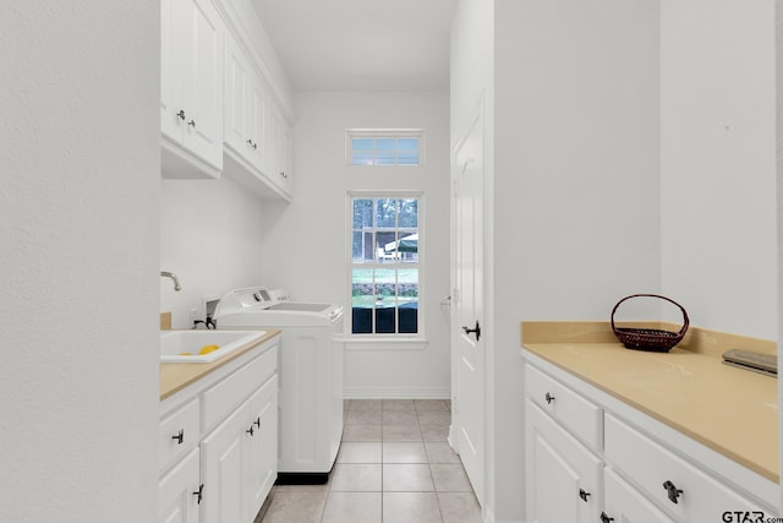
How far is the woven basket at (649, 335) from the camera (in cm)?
164.6
